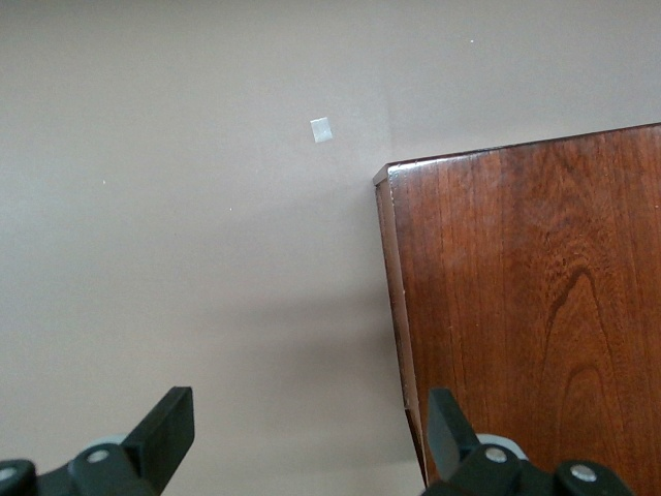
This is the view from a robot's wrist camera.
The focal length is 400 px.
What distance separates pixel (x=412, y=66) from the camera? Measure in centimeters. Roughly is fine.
About 53cm.
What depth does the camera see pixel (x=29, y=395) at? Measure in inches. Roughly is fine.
That's 24in.
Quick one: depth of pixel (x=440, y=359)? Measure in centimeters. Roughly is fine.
Depth: 36cm.
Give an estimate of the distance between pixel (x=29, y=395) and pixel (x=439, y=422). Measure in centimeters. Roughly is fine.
Just about 70cm.
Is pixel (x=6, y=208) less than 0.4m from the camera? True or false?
false
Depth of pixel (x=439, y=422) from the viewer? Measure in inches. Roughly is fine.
5in from the camera.
